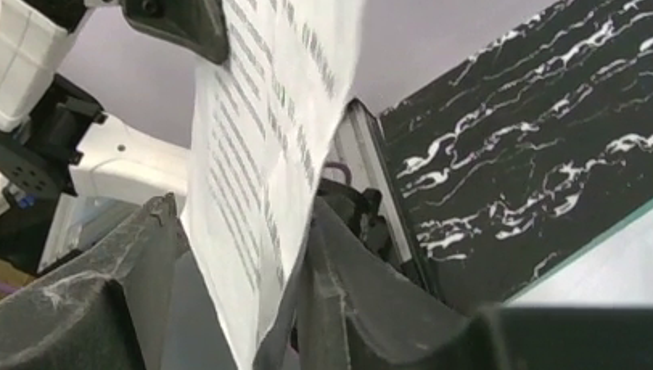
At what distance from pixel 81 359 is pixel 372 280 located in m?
0.039

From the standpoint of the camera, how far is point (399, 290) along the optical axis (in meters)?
0.093

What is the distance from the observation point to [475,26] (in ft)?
2.806

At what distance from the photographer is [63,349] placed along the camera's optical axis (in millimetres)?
68

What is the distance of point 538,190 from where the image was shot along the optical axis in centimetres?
65.1

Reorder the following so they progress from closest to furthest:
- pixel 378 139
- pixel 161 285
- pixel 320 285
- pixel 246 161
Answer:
pixel 320 285 < pixel 161 285 < pixel 246 161 < pixel 378 139

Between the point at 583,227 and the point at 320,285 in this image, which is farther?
the point at 583,227

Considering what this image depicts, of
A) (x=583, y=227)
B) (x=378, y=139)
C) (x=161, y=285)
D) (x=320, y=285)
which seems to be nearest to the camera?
(x=320, y=285)

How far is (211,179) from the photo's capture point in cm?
28.2

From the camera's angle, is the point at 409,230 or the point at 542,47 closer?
the point at 409,230

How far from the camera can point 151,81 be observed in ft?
2.819

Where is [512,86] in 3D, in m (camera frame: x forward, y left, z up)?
(0.764, -0.198, 0.108)

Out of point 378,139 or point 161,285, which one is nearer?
point 161,285

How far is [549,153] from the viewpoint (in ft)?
2.198

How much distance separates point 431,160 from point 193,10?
53.9 centimetres

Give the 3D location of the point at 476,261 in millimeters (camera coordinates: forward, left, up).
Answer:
(642, -132, -67)

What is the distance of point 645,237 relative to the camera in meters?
0.559

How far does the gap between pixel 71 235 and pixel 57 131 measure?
58.9cm

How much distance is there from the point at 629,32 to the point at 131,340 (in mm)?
713

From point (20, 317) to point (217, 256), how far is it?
20.1 centimetres

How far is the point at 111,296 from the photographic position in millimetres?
90

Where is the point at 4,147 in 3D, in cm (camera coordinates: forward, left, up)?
(55.7, 26.9, 3.1)

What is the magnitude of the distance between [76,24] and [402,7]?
49.5 cm
